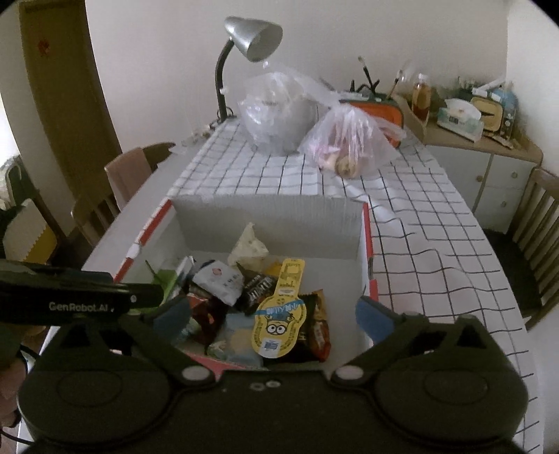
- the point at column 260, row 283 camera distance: 11.8 inches
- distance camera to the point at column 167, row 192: 23.3 inches
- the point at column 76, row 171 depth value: 68.2 inches
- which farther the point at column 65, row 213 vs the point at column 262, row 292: the point at column 65, row 213
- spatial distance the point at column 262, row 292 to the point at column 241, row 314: 1.5 inches
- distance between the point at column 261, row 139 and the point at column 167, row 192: 11.1 inches
